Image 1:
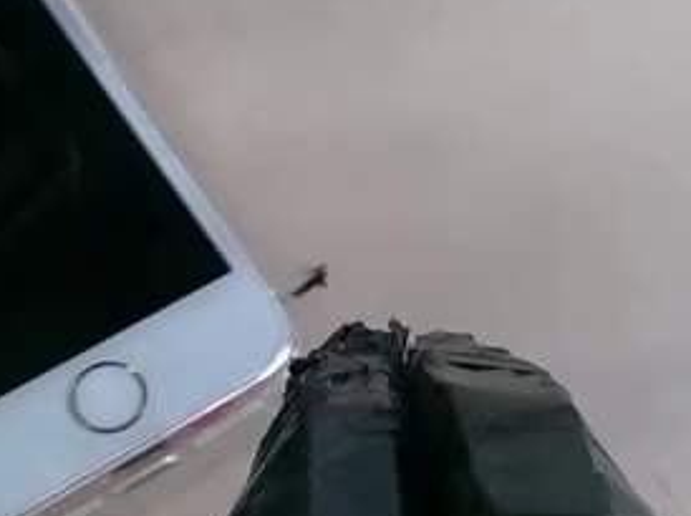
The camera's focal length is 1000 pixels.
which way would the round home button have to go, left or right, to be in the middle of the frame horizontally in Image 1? Right
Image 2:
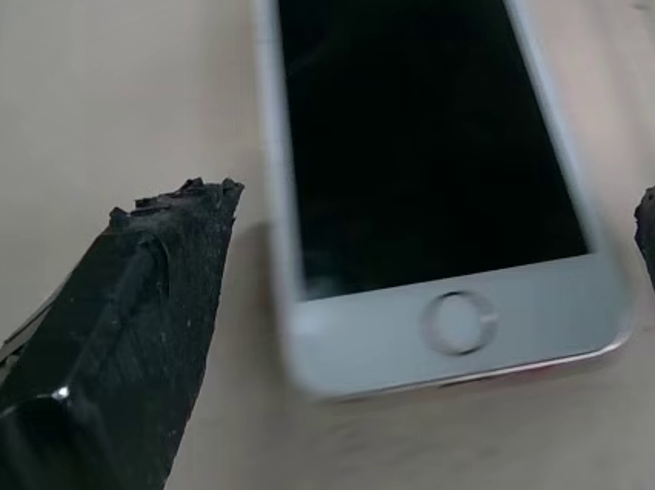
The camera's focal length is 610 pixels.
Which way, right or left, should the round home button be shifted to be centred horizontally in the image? Left
